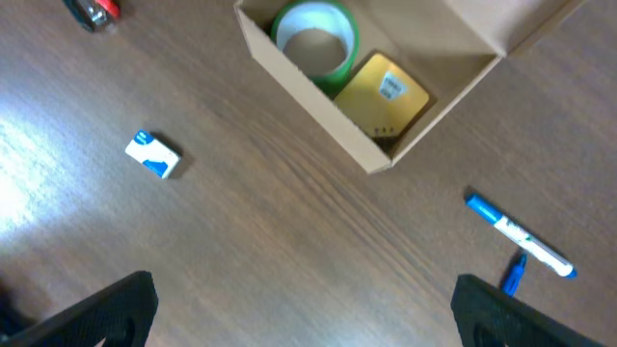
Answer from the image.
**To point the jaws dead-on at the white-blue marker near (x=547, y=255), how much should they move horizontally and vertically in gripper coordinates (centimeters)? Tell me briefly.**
Shift 26.1cm to the right and 15.1cm down.

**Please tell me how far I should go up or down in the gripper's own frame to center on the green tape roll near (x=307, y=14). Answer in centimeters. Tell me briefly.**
The gripper should go 8.6cm up.

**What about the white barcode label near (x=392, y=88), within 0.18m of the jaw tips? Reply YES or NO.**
NO

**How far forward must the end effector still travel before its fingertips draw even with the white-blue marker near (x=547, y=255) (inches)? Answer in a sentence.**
The fingertips would draw even with the white-blue marker near (x=547, y=255) after a forward move of 7.8in.

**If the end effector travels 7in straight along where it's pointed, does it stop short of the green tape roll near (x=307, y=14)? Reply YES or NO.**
YES

